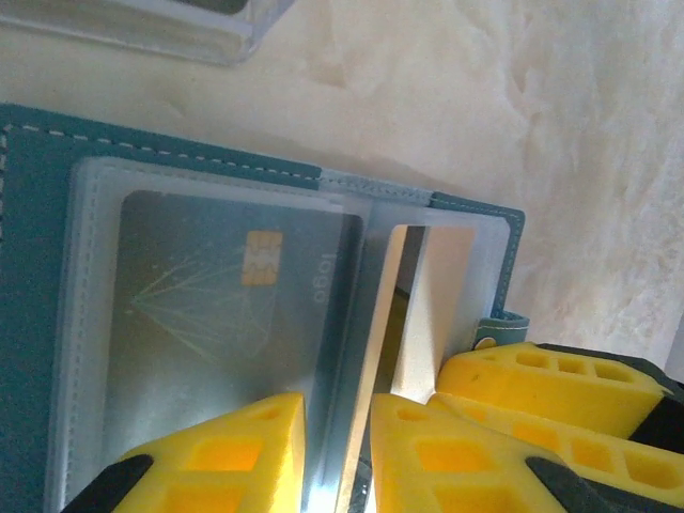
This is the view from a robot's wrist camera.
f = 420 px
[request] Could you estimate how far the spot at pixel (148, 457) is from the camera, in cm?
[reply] Approx. 6.3 centimetres.
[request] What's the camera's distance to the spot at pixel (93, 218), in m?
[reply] Approx. 0.062 metres.
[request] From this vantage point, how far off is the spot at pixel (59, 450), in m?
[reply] Approx. 0.068 metres.
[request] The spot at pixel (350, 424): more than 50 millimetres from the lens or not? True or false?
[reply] True.
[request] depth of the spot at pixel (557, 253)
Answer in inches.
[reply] Approx. 8.1 inches.
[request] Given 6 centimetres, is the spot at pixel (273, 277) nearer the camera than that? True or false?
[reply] False.
